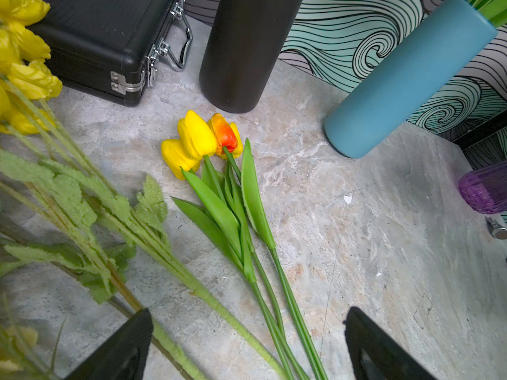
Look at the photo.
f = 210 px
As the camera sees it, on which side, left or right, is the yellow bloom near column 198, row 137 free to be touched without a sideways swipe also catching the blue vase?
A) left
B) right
A)

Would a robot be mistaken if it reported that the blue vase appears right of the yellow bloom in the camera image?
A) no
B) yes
A)

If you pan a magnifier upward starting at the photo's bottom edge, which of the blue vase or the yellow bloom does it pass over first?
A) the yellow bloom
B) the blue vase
A)

